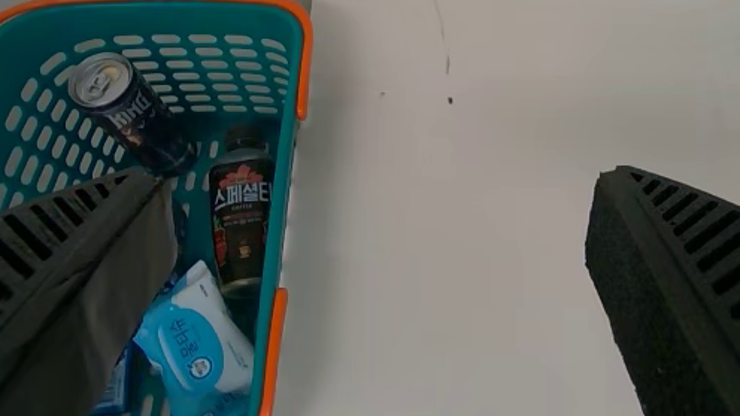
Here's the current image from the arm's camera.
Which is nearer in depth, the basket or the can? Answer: The basket, by the look of it.
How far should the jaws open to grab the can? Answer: 2.0 inches, roughly.
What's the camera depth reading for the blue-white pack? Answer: It's roughly 19.0 inches from the lens.
